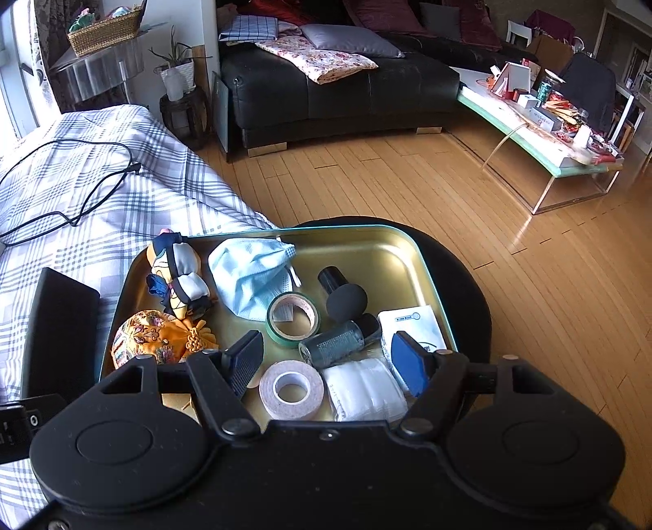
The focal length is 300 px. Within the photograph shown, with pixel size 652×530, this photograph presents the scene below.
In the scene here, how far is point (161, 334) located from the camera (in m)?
0.211

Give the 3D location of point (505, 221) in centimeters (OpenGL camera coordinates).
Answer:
(64.6, 16.3, -96.9)

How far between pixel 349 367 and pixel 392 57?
4.084 ft

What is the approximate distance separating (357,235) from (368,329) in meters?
0.113

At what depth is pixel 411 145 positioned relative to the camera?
4.042ft

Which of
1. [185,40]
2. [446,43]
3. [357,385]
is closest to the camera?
[357,385]

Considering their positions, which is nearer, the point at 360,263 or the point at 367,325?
the point at 367,325

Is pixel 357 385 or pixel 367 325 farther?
pixel 367 325

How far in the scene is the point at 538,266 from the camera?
84.7cm

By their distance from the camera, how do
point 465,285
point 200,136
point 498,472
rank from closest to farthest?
point 498,472
point 465,285
point 200,136

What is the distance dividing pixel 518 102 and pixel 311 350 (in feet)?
4.530

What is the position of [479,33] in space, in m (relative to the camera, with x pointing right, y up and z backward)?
(1.372, 2.111, -1.897)

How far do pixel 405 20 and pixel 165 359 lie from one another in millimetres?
2547

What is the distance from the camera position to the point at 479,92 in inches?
42.74

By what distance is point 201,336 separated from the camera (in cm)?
23.5

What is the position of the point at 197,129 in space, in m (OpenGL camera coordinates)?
(-0.556, 0.581, -1.120)

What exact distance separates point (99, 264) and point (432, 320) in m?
0.364

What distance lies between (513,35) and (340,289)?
4007 mm

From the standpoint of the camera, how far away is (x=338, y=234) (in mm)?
321

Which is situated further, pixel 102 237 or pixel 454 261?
pixel 454 261

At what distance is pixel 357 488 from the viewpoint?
0.135 feet

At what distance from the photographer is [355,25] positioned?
1.649 metres

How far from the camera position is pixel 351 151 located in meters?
1.159
